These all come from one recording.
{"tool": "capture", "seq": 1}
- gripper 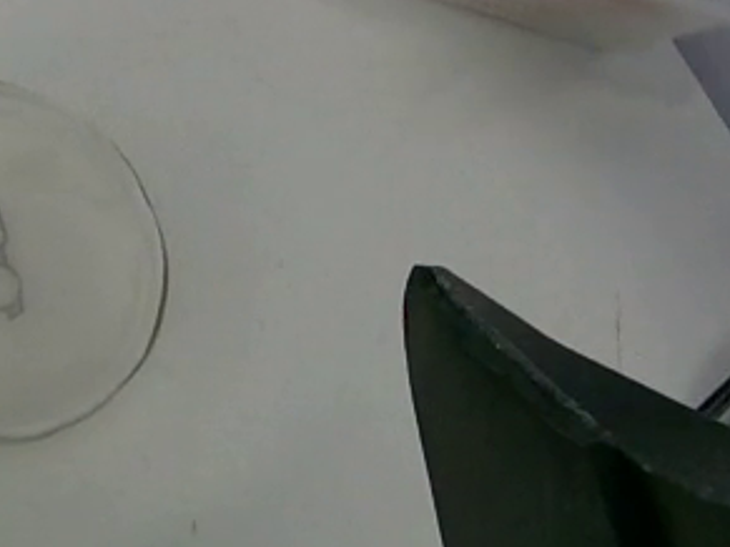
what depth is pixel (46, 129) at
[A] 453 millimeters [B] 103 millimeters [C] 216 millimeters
[A]
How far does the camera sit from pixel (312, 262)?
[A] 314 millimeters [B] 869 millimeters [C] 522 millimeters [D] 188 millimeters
[C]
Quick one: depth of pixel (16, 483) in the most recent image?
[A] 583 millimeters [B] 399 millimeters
[B]
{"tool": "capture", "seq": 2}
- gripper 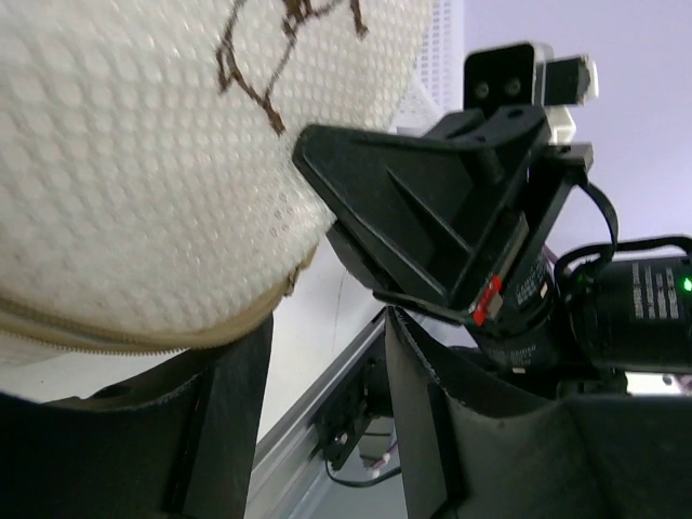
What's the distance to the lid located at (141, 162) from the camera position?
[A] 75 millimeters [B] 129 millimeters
[A]
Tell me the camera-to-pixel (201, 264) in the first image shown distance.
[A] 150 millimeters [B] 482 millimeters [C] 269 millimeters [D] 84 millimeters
[B]
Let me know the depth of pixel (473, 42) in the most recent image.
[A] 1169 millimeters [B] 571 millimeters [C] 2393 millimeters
[B]
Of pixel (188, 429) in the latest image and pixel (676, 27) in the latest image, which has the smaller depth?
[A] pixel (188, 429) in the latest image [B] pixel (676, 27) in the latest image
[A]
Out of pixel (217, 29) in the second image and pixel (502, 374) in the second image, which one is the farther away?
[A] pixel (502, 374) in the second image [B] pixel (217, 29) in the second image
[A]
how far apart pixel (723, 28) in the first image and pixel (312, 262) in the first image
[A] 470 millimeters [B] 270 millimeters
[A]
